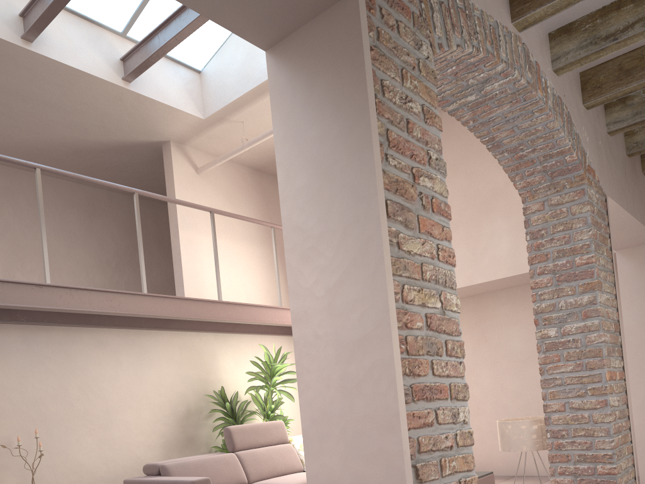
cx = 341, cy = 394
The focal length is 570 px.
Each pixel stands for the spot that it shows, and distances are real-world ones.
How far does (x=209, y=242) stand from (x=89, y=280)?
6.04 ft

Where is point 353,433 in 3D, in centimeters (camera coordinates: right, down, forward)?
(4, 12, 172)

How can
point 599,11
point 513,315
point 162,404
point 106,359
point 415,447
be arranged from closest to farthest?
1. point 415,447
2. point 599,11
3. point 106,359
4. point 162,404
5. point 513,315

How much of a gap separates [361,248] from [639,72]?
2645 millimetres

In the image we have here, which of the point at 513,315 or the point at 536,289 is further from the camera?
the point at 513,315

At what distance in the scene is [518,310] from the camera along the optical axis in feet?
22.1

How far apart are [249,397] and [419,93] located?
542cm

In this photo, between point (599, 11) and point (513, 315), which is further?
point (513, 315)

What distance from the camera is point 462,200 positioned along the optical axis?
6382 millimetres

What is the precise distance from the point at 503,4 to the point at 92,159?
19.0ft

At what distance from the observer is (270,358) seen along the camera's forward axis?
6526 millimetres

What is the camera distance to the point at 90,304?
15.8ft

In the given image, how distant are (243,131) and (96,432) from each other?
373 centimetres

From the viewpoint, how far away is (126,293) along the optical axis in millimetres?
5053

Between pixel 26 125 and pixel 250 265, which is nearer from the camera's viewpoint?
pixel 26 125

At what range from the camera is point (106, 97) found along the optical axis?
5.57 m

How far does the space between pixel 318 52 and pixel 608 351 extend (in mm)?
2486

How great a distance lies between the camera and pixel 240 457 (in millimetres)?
5522

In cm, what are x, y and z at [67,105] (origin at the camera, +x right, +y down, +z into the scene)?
(-271, -286, 565)

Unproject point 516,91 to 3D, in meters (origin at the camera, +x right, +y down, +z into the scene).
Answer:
(0.84, -1.46, 2.75)

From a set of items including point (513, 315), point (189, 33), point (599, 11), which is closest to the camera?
point (599, 11)

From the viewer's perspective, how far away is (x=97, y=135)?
629 cm

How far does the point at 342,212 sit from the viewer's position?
171 centimetres
